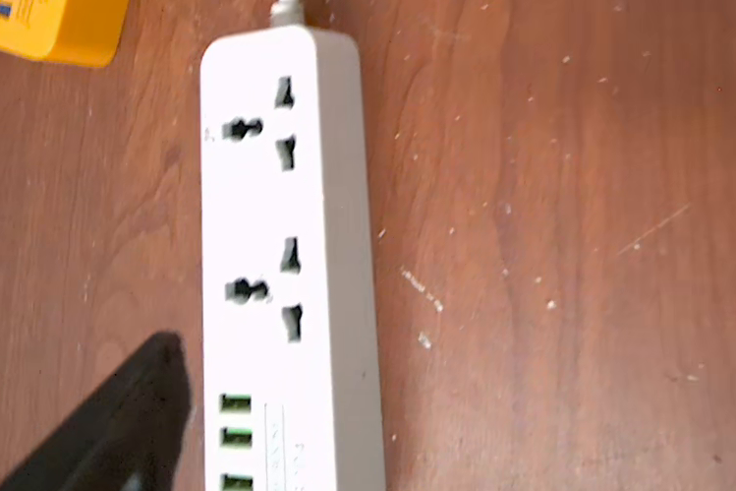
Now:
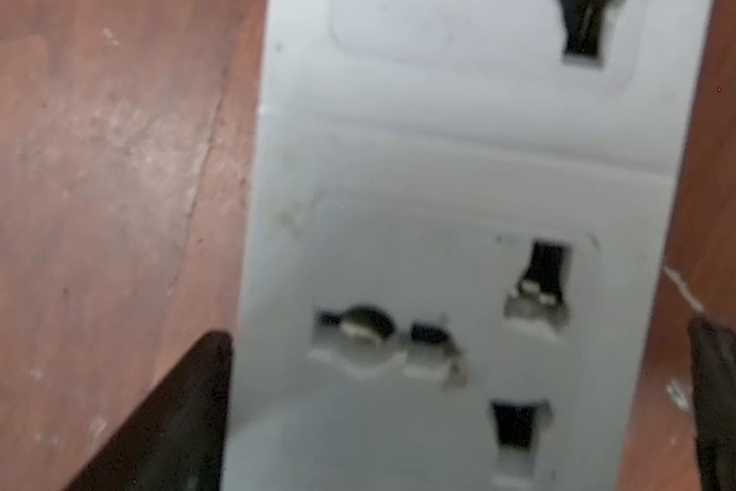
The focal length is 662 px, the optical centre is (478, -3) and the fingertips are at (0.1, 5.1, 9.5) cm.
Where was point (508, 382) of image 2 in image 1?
[287, 298]
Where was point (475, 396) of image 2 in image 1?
[276, 304]
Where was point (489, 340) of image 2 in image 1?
[278, 283]
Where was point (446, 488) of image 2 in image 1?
[273, 351]
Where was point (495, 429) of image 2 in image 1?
[285, 320]
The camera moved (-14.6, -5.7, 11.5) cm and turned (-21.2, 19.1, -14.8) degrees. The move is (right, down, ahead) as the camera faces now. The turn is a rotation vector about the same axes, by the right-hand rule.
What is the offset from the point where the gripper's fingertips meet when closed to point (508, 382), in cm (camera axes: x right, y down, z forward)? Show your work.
Same point in image 1: (287, 298)
Lens distortion: small
Without the rotation = (287, 298) rotated by (21.2, -19.1, 14.8) degrees = (-8, -29)
Disparity in x = -8 − 508 = -516 px
Pixels from centre = -8 − 478 = -486 px
Depth = (focal length × move right − pixels from centre × move ahead) ÷ disparity = (662 × (-14.6) − (-486) × 11.5) ÷ (-516) = (-9665.2 − (-5589)) ÷ (-516) = -4076.2 ÷ (-516) = 7.9 cm
Right of the camera ≈ 0.4 cm
Down from the camera ≈ 4.3 cm
Offset = (right, down, depth) − fingertips = (0.4, 4.3, 7.9) − (0.1, 5.1, 9.5) = (0.3, -0.8, -1.6) cm
Between the fingers? maybe
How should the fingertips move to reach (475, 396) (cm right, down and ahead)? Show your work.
Same point in image 1: (276, 304)
Lens distortion: small
Without the rotation = (276, 304) rotated by (21.2, -19.1, 14.8) degrees = (-23, -26)
Disparity in x = -23 − 475 = -498 px
Pixels from centre = -23 − 478 = -501 px
Depth = (focal length × move right − pixels from centre × move ahead) ÷ disparity = (662 × (-14.6) − (-501) × 11.5) ÷ (-498) = (-9665.2 − (-5761.5)) ÷ (-498) = -3903.7 ÷ (-498) = 7.8 cm
Right of the camera ≈ 0.0 cm
Down from the camera ≈ 4.4 cm
Offset = (right, down, depth) − fingertips = (0.0, 4.4, 7.8) − (0.1, 5.1, 9.5) = (-0.1, -0.7, -1.7) cm
Between the fingers? maybe
